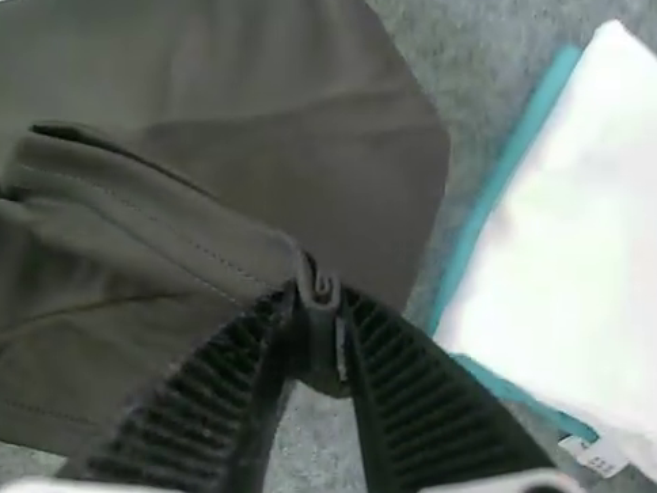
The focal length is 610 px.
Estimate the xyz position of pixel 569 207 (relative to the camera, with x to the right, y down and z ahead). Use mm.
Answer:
(89, -15, 224)

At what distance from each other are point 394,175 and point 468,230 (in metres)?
0.046

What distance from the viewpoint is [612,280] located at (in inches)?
8.83

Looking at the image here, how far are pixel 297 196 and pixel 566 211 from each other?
0.099 metres

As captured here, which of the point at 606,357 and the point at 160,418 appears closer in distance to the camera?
the point at 160,418

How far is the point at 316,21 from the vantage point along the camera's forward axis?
9.05 inches

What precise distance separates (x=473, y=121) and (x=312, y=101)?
2.82 inches

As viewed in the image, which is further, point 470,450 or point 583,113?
point 583,113

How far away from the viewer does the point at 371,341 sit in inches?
4.54

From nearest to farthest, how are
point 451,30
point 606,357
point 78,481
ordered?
1. point 78,481
2. point 606,357
3. point 451,30

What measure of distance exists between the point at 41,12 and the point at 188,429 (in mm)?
196

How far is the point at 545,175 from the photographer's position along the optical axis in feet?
0.739

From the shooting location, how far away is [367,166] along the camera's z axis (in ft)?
0.757

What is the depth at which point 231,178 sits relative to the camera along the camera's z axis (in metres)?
0.228

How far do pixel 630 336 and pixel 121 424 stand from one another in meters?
0.191

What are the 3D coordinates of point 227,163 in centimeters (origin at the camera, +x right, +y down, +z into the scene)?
(-3.7, -3.1, 22.9)

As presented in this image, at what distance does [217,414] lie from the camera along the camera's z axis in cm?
9.6

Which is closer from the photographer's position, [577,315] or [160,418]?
[160,418]

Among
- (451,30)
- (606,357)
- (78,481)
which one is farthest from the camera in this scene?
(451,30)

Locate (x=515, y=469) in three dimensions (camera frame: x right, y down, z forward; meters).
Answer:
(0.025, 0.030, 0.084)

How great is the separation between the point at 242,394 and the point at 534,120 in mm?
189

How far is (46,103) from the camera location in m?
0.229

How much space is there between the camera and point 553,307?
22.1 centimetres
